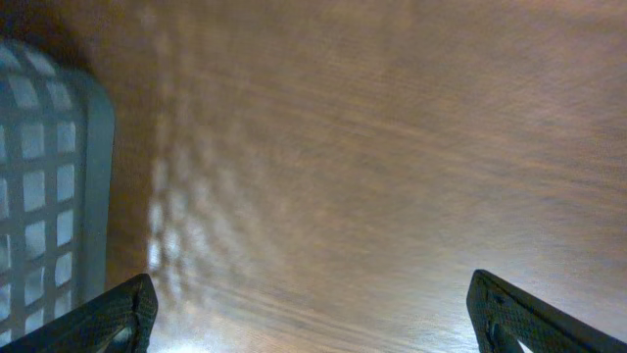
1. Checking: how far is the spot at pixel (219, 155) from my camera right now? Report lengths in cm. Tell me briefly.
Roughly 24.9 centimeters.
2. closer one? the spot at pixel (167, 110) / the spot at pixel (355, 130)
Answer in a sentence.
The closer one is the spot at pixel (355, 130).
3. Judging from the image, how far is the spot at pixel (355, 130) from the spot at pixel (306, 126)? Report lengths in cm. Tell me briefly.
Best guess: 3.5 centimeters.
